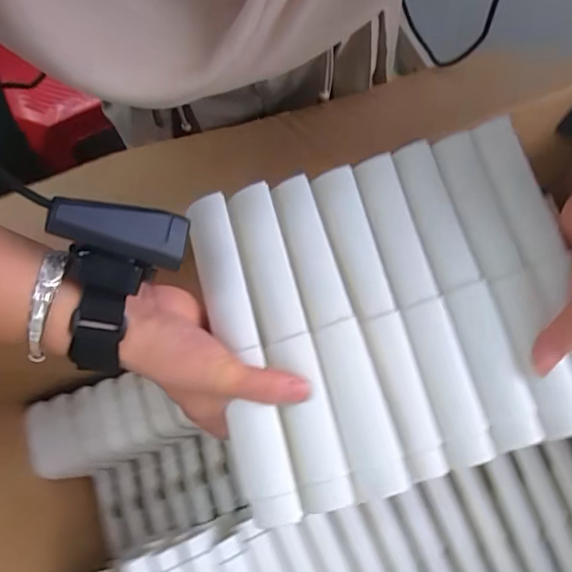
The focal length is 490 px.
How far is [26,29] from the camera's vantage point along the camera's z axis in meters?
0.207

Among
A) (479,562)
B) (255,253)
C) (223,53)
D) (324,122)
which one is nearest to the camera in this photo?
(223,53)

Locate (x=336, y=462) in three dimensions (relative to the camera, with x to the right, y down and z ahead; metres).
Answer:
(0.029, 0.102, 0.285)

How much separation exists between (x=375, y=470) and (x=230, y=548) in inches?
10.75

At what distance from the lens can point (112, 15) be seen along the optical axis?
222 mm

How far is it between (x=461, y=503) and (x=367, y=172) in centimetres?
35.2

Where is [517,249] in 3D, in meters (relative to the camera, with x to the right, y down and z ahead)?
(0.150, -0.023, 0.320)

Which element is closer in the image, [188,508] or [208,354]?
[208,354]

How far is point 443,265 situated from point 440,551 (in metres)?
0.314

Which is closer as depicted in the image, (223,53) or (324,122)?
(223,53)

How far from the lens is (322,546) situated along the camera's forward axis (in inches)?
18.96

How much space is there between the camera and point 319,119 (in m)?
0.575

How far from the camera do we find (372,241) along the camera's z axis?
1.061 ft

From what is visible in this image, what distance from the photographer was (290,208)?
1.069 feet

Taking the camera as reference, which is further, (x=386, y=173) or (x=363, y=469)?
(x=386, y=173)

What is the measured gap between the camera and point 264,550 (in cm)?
48.3

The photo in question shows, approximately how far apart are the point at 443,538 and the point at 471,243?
1.037ft

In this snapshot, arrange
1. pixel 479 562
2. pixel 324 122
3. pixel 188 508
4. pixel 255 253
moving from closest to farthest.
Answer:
1. pixel 255 253
2. pixel 479 562
3. pixel 324 122
4. pixel 188 508

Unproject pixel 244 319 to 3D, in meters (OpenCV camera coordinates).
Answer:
(-0.026, 0.020, 0.305)

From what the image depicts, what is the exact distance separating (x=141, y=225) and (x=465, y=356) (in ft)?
0.677

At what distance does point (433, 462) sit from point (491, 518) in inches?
9.78

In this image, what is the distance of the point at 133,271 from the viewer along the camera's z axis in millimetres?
259

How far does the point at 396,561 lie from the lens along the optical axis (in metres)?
0.474
